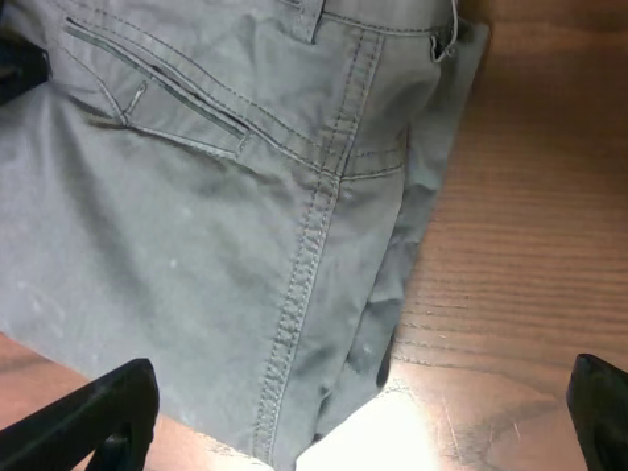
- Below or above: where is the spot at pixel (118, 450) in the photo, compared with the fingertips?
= Below
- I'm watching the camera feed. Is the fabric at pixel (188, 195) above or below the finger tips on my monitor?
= Above
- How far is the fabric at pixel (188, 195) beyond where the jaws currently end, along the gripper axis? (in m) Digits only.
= 0.143
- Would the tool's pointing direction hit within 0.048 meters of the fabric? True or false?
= False
